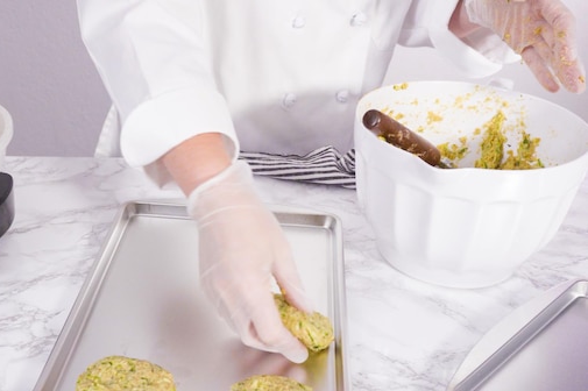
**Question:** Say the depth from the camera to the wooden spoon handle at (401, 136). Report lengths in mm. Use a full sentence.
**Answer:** The range from the camera to the wooden spoon handle at (401, 136) is 1123 mm.

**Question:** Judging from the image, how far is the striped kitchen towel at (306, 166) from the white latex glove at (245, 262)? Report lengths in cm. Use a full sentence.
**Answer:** The vector from the striped kitchen towel at (306, 166) to the white latex glove at (245, 262) has a length of 33.3 cm.

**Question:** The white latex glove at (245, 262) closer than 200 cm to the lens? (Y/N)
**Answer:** Y

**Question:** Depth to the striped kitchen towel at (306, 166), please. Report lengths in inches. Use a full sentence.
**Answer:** From where the picture was taken, the striped kitchen towel at (306, 166) is about 50.8 in away.

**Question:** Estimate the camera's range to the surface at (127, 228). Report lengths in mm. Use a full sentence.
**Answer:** The estimated depth of the surface at (127, 228) from the camera is 1210 mm.

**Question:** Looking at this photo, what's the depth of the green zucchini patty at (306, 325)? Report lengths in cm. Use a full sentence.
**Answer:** The distance from the camera to the green zucchini patty at (306, 325) is 99.5 cm.

